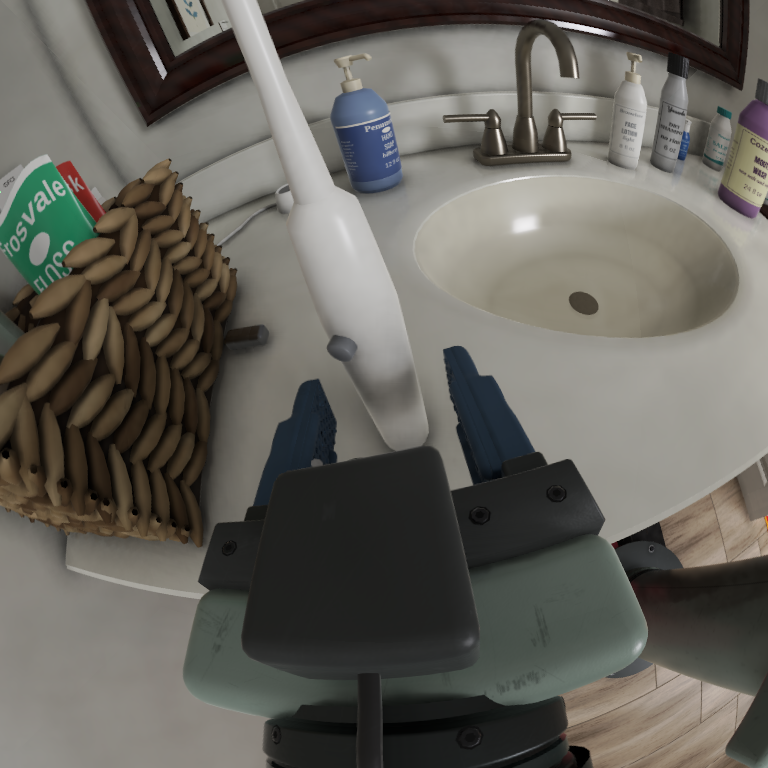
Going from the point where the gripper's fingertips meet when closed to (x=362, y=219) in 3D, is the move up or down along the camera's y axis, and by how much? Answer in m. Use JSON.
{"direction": "up", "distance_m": 0.048}

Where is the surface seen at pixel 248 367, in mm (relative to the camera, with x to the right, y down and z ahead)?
(-122, -15, 280)

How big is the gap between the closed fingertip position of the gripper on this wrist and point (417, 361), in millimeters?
92

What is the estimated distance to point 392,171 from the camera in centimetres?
38.4

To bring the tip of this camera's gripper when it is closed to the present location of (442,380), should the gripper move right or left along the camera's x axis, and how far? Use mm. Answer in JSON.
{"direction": "right", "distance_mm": 41}

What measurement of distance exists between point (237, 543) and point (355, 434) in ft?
0.509

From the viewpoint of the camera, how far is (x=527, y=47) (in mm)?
238

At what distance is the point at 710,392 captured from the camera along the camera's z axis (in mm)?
172

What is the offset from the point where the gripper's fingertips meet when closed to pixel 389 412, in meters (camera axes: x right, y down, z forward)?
(0.001, 0.012, 0.000)

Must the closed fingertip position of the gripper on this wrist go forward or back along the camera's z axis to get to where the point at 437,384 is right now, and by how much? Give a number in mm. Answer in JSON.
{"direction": "forward", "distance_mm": 73}

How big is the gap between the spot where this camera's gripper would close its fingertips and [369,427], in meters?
0.074

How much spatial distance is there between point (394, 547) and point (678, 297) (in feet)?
1.767

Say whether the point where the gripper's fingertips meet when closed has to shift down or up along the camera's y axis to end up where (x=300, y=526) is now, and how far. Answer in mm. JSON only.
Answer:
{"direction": "down", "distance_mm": 20}

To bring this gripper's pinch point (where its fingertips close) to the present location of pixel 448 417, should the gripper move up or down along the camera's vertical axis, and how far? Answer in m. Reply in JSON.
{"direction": "down", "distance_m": 0.021}

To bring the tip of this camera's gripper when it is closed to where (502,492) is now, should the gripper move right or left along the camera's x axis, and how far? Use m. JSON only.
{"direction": "right", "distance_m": 0.025}

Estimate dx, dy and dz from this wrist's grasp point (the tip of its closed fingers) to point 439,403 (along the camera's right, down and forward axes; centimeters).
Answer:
(3.7, 1.2, 6.5)

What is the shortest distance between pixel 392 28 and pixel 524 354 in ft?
1.613

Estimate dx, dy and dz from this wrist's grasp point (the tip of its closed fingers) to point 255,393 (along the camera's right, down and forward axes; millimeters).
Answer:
(-109, 6, 104)

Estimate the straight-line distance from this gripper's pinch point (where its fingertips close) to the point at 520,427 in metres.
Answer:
0.076

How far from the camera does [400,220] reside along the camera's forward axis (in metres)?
0.354
